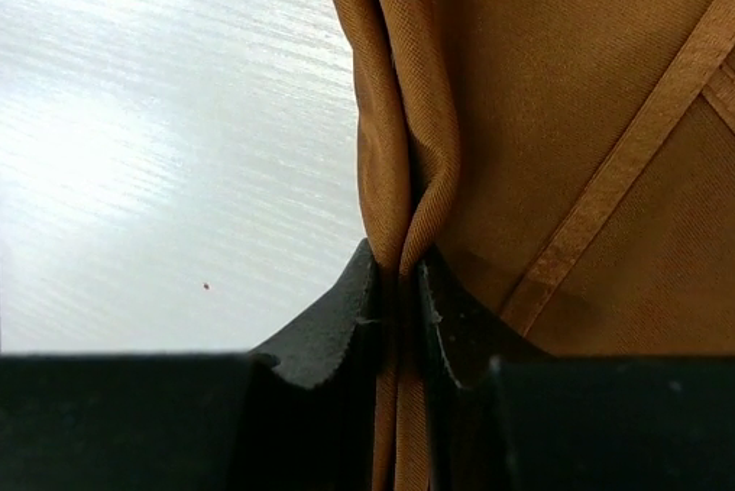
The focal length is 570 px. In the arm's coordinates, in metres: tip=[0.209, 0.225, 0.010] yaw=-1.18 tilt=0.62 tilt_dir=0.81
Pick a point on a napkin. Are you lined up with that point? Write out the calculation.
Napkin: pixel (640, 49)
Where the gripper would land if lowered vertically: (397, 256)
Error right in the picture ≈ 0.053 m
Error up in the picture ≈ 0.054 m
Picture right, in the arm's axes = (cos(yaw), sin(yaw)) = (cos(-1.18), sin(-1.18)) = (0.381, -0.925)
Picture up, in the arm's axes = (-sin(yaw), cos(yaw)) = (0.925, 0.381)
Move = error right × picture right + error up × picture up = 0.053 × (0.381, -0.925) + 0.054 × (0.925, 0.381) = (0.070, -0.028) m
Goal = tip + move = (0.209, 0.225) + (0.070, -0.028) = (0.279, 0.197) m
Distance to move = √(0.070² + (-0.028)²) = 0.075 m
Lined up (within 0.02 m)? 0.075 ≥ 0.02, so no
